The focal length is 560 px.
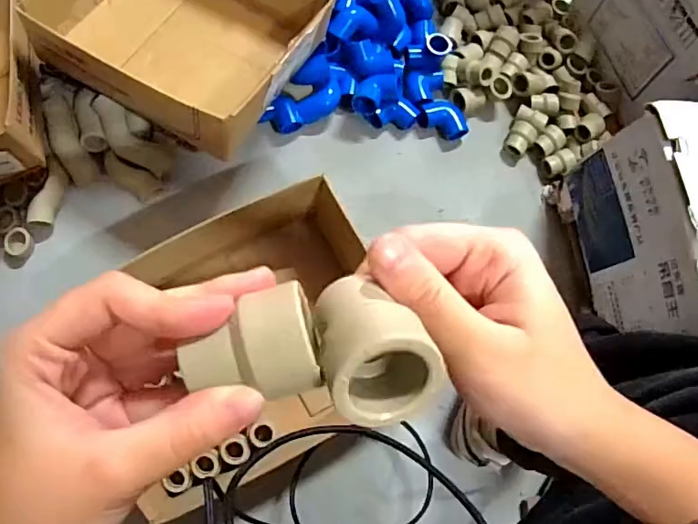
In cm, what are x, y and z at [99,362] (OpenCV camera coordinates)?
(-8.1, 3.1, 16.8)

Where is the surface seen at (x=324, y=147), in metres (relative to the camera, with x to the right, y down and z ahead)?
(-0.029, -0.138, 0.670)

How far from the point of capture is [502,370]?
170 mm

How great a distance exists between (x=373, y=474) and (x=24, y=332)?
525mm

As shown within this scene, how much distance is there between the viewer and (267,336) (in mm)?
154

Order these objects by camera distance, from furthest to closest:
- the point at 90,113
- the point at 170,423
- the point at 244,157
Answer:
the point at 244,157 > the point at 90,113 > the point at 170,423

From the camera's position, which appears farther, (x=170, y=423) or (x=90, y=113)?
(x=90, y=113)

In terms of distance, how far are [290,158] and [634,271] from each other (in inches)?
16.33

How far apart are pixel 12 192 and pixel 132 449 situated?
0.555 metres

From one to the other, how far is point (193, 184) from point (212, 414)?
50.4cm

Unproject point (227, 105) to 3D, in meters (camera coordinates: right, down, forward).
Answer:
(-0.121, -0.162, 0.551)

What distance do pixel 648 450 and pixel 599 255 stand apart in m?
0.494

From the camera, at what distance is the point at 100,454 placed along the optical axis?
0.138 metres

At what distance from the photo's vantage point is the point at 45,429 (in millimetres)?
136

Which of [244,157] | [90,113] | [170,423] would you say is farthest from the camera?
[244,157]

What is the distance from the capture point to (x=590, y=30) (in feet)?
2.350

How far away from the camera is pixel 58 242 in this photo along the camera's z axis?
597 millimetres

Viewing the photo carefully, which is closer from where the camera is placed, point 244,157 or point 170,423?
point 170,423

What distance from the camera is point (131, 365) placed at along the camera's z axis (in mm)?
177

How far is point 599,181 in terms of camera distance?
0.605 m

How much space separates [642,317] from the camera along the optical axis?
0.563 m

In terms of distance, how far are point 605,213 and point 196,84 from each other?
0.476 m
